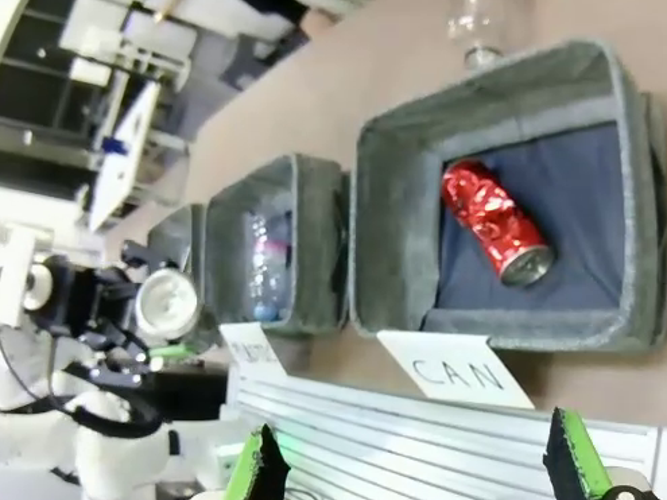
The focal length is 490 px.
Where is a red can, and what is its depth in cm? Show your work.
Position in the image: (514, 244)
Opposite edges: (475, 236), (517, 206)
Size in the image = √((517 − 475)² + (236 − 206)²) = 52 px
Physical size ≈ 4.5 cm
Depth = focal length × physical size / size in the image = 490 × 4.5 / 52 = 42.4 cm
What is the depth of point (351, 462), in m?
0.80
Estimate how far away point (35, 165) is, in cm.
440.8
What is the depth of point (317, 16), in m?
0.88
